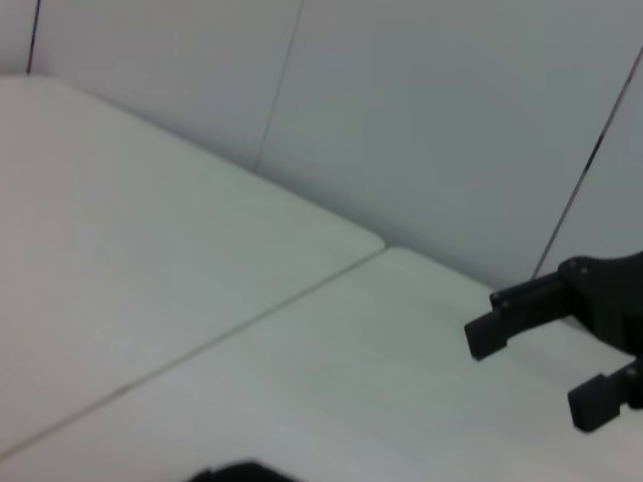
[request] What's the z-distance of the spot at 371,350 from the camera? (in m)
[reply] 0.640 m
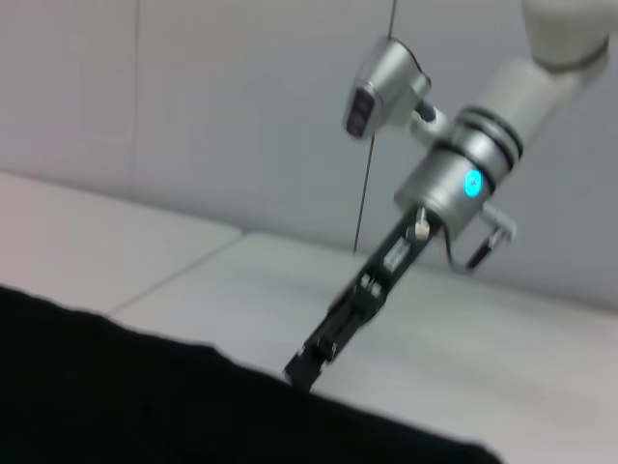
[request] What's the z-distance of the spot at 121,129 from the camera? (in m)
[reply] 0.933 m
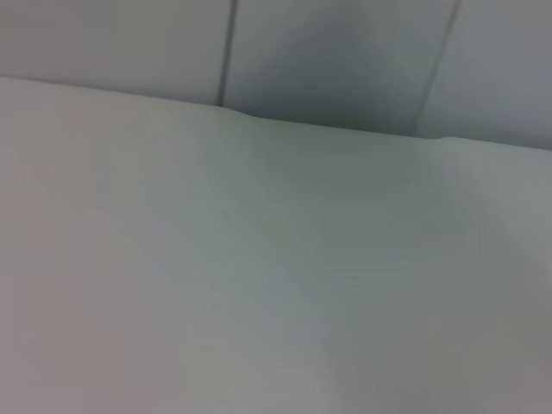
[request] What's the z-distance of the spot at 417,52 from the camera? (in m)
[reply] 0.818 m
